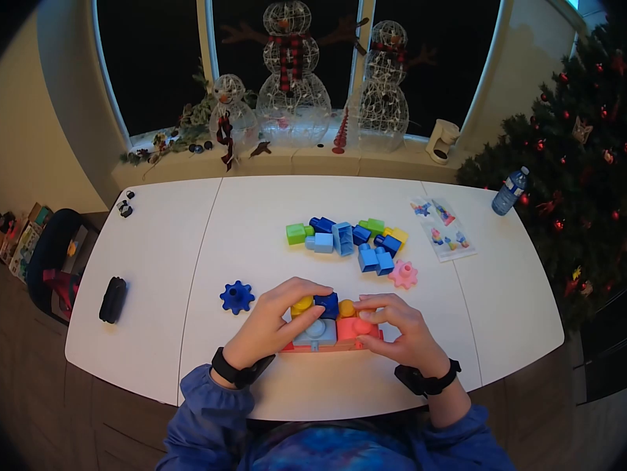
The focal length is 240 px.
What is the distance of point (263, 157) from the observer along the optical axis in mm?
1309

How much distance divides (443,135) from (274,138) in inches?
40.45

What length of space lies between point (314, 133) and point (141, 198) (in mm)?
988

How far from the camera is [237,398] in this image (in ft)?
0.866

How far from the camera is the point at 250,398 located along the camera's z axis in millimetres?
289

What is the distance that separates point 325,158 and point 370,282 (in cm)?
101.0

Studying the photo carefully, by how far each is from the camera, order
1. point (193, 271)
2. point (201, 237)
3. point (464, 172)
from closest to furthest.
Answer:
point (193, 271) → point (201, 237) → point (464, 172)

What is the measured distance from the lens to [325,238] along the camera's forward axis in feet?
1.628

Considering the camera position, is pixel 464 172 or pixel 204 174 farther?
pixel 204 174

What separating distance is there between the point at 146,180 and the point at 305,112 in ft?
3.351

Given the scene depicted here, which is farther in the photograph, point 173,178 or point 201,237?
point 173,178

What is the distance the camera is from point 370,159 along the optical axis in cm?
132.8

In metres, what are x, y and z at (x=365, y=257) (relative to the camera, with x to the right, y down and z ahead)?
(0.106, 0.043, 0.480)

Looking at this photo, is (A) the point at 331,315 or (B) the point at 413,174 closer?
(A) the point at 331,315

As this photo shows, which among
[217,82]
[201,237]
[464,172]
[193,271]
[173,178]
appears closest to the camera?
[193,271]

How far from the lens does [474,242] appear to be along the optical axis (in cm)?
54.5

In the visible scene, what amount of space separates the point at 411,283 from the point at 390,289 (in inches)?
1.89

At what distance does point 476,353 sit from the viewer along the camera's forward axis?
0.379 metres

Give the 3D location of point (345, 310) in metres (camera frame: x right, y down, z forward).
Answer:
(0.046, 0.107, 0.329)

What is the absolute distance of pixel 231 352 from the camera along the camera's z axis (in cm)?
27.6

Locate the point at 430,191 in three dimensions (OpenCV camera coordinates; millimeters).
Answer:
(343, -131, 645)

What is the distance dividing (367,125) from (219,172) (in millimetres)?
860

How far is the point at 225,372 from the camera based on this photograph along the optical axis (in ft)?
0.856
